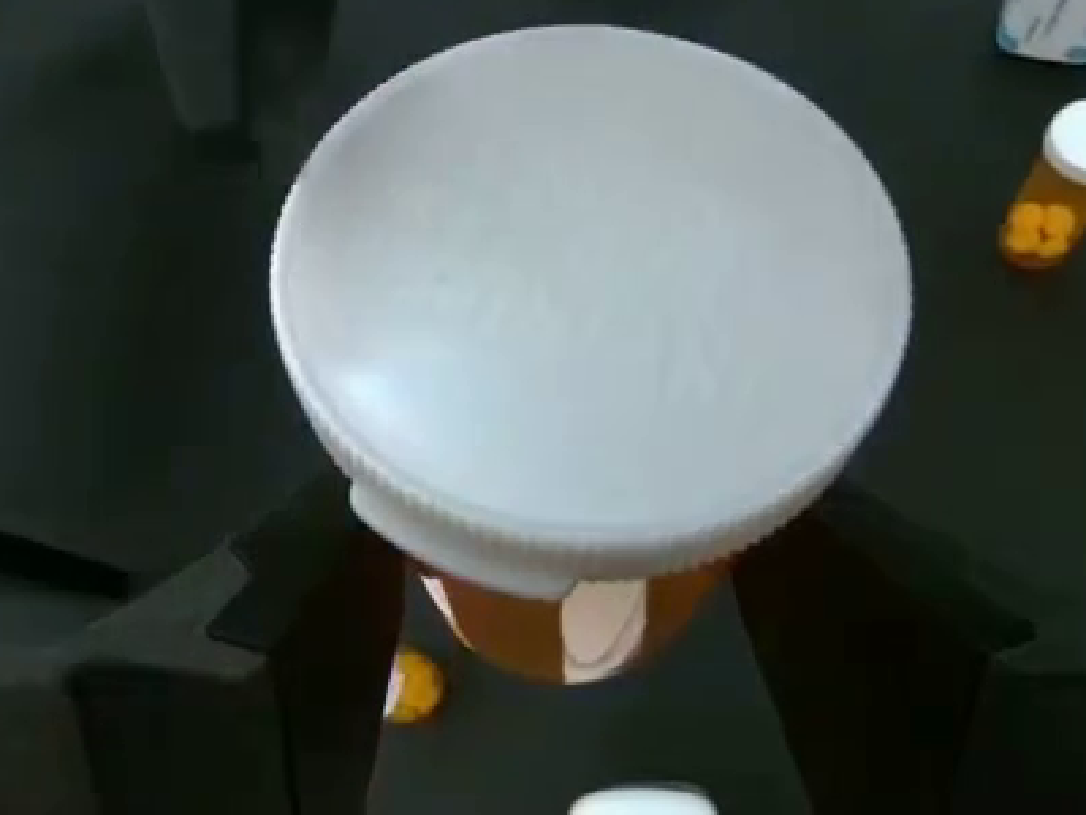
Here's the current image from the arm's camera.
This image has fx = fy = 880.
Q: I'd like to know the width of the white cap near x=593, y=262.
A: 1.8 inches
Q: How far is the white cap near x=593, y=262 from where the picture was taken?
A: 2.5 inches
